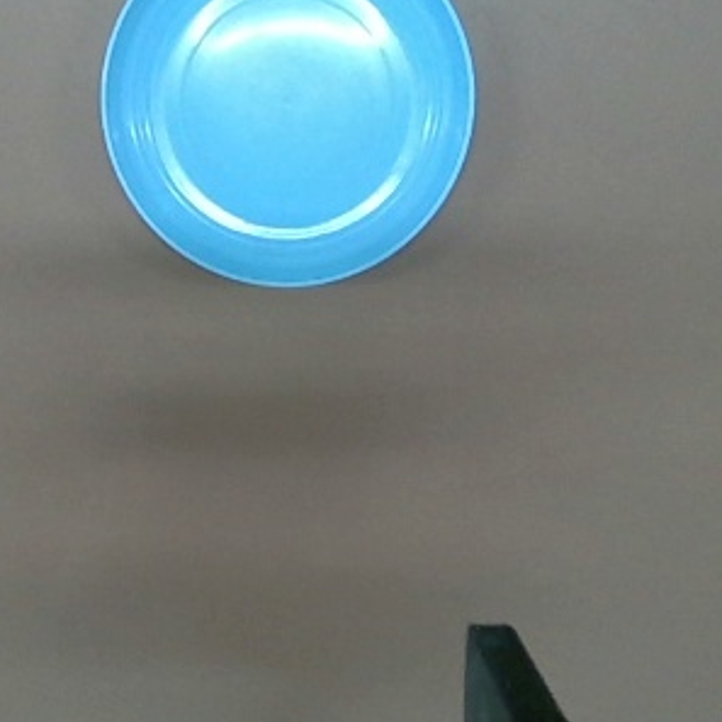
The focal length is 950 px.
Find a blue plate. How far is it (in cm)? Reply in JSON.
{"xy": [288, 74], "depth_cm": 51.3}
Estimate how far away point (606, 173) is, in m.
0.522
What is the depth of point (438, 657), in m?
0.588
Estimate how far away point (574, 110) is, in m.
0.516
